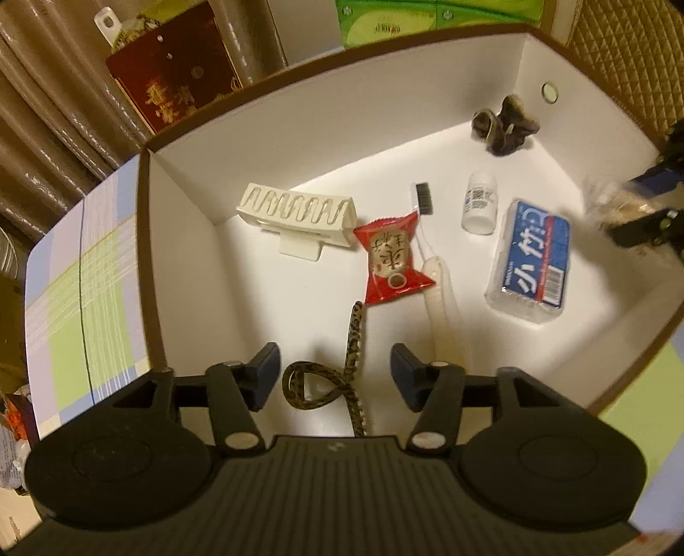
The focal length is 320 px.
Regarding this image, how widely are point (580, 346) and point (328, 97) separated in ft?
0.881

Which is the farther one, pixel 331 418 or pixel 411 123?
pixel 411 123

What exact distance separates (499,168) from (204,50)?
292 millimetres

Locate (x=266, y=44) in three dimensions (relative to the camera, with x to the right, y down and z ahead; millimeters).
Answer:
(-279, -905, 1004)

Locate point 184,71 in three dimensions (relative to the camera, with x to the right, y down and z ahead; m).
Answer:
(-0.137, -0.181, 0.220)

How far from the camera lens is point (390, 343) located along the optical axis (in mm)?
218

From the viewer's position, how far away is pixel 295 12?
29.43 inches

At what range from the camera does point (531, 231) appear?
0.199m

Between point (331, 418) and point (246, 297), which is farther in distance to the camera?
point (246, 297)

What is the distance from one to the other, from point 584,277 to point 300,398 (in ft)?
0.795

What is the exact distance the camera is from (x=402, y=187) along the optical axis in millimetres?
266

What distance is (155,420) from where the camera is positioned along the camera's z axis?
60 millimetres

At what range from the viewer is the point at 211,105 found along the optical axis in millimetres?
181

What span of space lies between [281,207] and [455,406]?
18.5 centimetres

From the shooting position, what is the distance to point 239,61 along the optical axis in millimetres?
1025

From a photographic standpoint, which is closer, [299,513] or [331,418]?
[299,513]

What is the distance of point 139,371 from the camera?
23.8cm
